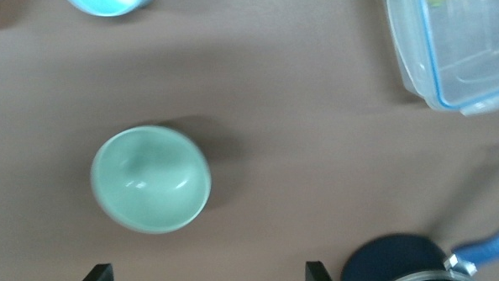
Question for the scene: gripper goes 30 inches ahead in its facing direction — is the green bowl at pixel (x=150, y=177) still beyond it?
no
How far to the left or right of where the gripper is pointing is the plastic box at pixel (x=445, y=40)? In inches, please.
right 9.7
how far is the green bowl off the gripper centerline, left or right? In inches, please.
left 3.6
Looking through the wrist camera, do I go up or down to face the plastic box head-on?
up
